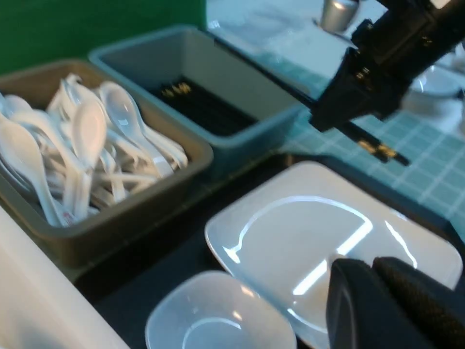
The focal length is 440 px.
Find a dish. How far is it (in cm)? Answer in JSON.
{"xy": [213, 315], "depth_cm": 44.4}
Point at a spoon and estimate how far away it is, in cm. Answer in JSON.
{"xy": [123, 112], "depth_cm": 57.1}
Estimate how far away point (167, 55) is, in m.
0.809
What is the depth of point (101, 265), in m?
0.489
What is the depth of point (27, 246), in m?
0.322
